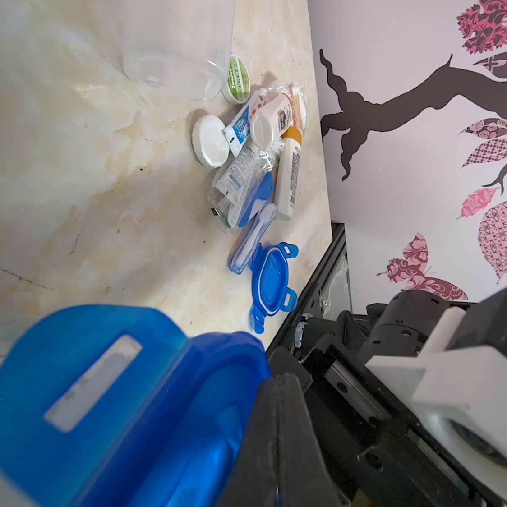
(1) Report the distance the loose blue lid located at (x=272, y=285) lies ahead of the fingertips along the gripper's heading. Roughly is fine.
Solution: roughly 11 inches
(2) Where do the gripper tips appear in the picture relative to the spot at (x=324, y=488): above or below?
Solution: above
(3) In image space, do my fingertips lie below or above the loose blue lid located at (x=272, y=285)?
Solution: below
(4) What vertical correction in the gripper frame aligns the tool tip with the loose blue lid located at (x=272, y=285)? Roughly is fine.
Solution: down: 7 inches
